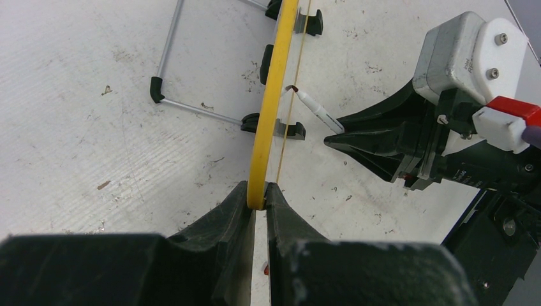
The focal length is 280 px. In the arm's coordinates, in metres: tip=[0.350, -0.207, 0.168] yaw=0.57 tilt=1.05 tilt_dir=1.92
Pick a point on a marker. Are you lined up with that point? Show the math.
Marker: at (321, 114)
Going straight down, the gripper lands at: (212, 189)
Error right in the image ≈ 0.087 m
Error up in the image ≈ 0.071 m
Image right, in the arm's axes = (cos(yaw), sin(yaw)) = (cos(0.57), sin(0.57)) = (0.842, 0.540)
Image up, in the arm's axes = (-sin(yaw), cos(yaw)) = (-0.540, 0.842)
Move = error right × image right + error up × image up = 0.087 × (0.842, 0.540) + 0.071 × (-0.540, 0.842) = (0.035, 0.107) m
New position = tip + move = (0.350, -0.207) + (0.035, 0.107) = (0.385, -0.100) m
Distance to move = √(0.035² + 0.107²) = 0.113 m
Lined up (within 0.02 m)? 0.113 ≥ 0.02, so no
